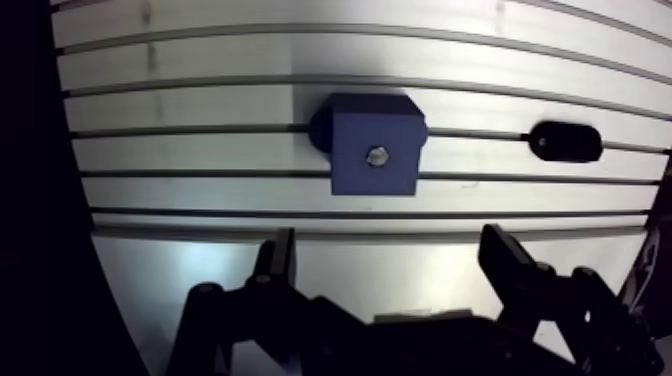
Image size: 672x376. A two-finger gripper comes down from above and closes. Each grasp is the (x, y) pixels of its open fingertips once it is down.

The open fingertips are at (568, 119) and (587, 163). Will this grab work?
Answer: No

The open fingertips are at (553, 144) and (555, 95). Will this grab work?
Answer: No

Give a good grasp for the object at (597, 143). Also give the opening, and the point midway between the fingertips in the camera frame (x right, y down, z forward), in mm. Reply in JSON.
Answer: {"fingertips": [[563, 166], [568, 117]], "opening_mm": 60, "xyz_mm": [279, -56, 371]}

